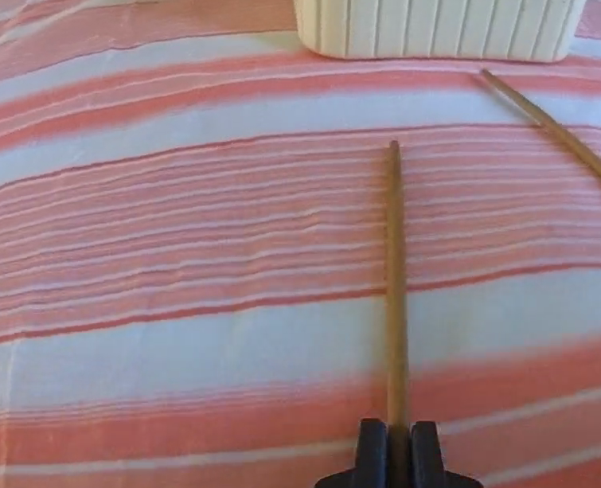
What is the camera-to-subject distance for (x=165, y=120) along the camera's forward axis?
0.709 feet

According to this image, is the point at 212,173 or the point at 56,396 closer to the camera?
the point at 56,396

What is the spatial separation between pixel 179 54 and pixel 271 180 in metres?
0.12

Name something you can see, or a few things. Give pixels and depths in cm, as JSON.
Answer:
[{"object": "striped desk", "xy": [77, 262], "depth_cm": 16.7}]

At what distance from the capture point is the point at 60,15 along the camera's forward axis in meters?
0.33

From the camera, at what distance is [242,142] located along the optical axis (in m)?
0.20

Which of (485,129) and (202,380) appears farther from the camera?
(485,129)

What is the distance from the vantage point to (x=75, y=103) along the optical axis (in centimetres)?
23.6

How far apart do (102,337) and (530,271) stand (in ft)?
0.47

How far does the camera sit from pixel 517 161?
0.19 m

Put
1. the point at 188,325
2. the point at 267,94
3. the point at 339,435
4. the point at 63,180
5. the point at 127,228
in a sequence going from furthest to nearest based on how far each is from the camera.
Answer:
the point at 267,94 → the point at 63,180 → the point at 127,228 → the point at 188,325 → the point at 339,435

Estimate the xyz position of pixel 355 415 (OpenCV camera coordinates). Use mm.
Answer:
(14, 46, 125)

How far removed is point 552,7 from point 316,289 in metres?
0.20

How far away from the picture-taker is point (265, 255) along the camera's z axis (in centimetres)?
16.2

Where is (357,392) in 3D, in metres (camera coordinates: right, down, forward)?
(0.015, 0.040, 0.130)

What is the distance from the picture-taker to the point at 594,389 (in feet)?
0.40

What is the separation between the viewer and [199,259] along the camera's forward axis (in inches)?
6.43

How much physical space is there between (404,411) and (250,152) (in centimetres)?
12.0
